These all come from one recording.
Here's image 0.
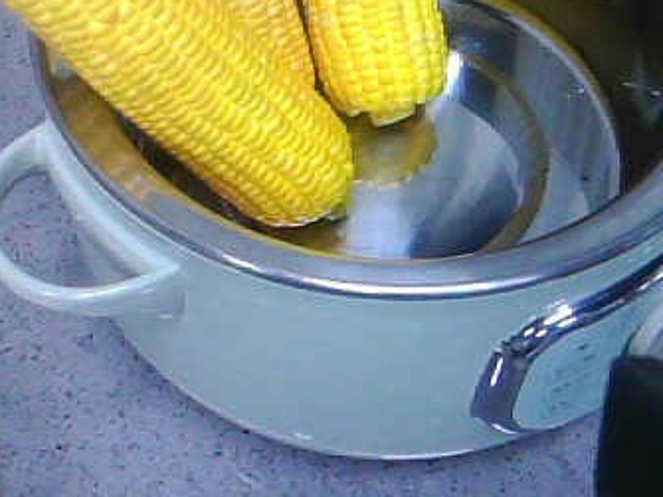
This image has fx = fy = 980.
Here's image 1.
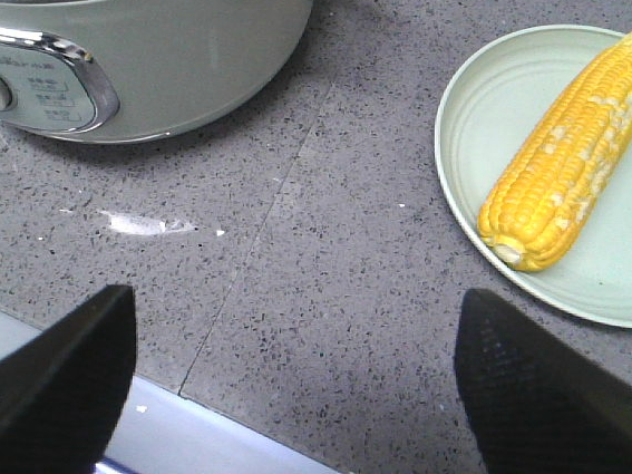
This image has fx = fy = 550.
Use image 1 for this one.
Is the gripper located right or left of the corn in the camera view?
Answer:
left
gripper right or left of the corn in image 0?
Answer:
right
